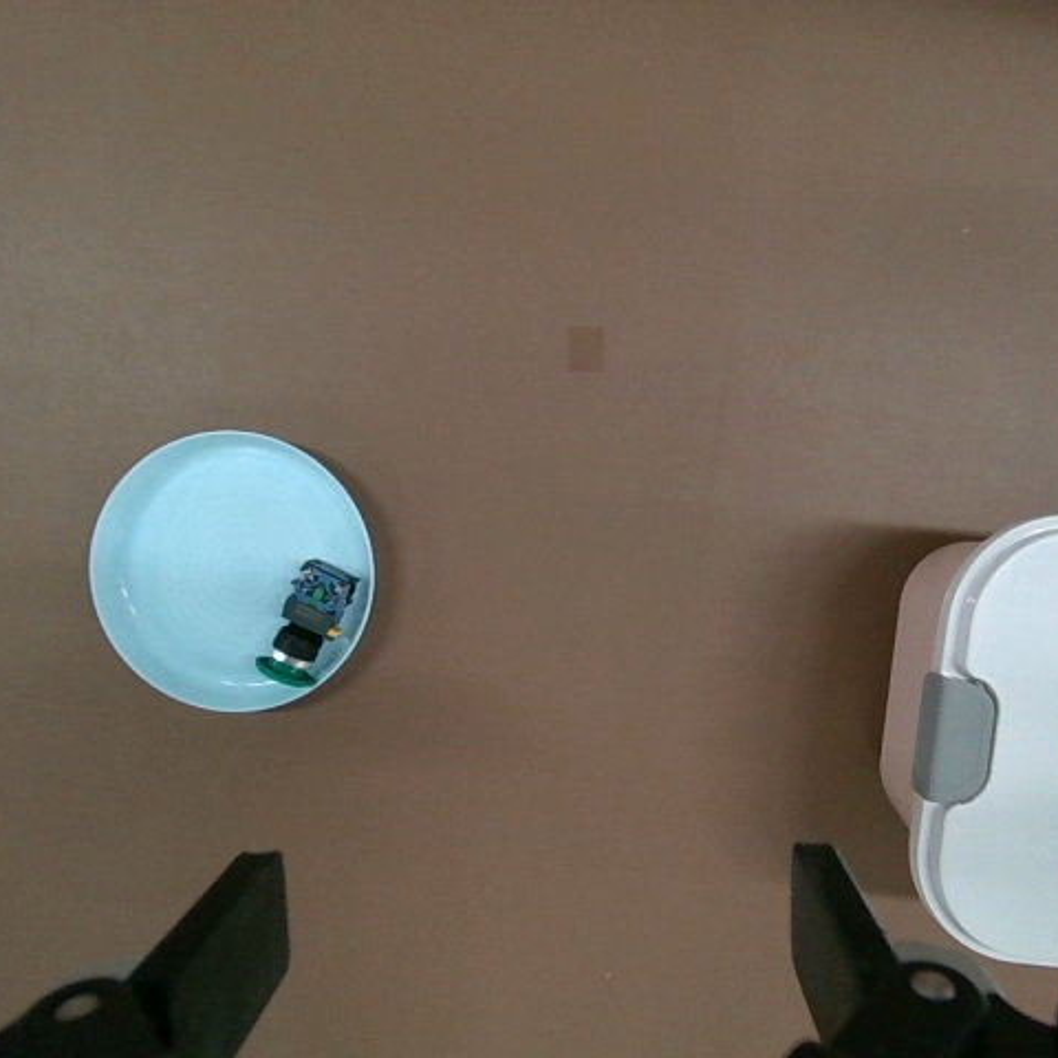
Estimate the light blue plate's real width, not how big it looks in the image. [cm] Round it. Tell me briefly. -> The light blue plate: about 18 cm.
